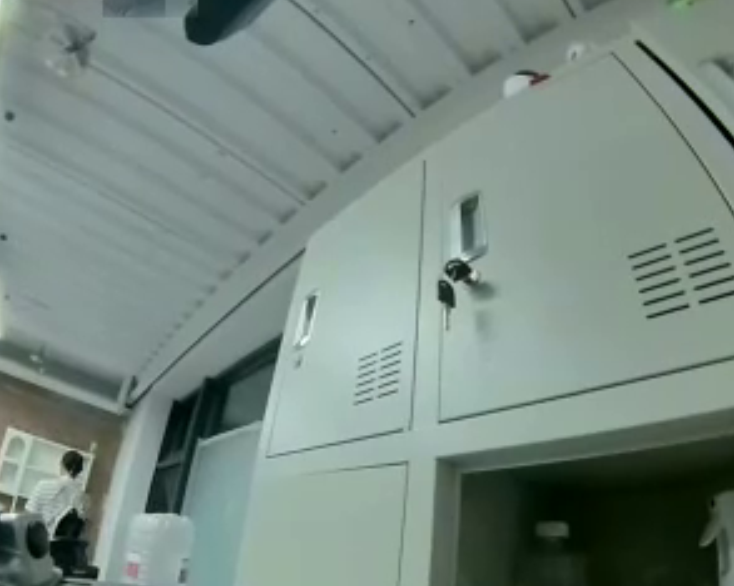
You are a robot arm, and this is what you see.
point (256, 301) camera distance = 227 cm
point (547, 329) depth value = 28 cm
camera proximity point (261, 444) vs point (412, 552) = Point (412, 552)
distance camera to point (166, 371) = 313 cm
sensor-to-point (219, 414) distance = 291 cm
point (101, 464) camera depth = 343 cm
